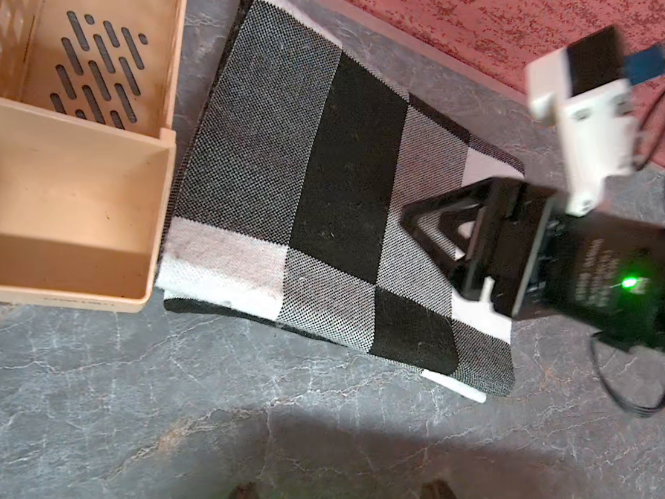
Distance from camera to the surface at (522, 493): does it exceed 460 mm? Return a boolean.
false
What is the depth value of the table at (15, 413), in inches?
The table at (15, 413) sits about 8.5 in away.
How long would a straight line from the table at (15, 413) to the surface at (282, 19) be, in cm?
The distance is about 29.9 cm.
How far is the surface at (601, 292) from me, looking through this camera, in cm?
The camera is 20.8 cm from the surface at (601, 292).
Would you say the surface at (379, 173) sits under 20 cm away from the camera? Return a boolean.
false
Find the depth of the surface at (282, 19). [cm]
About 32.2 cm from the camera.
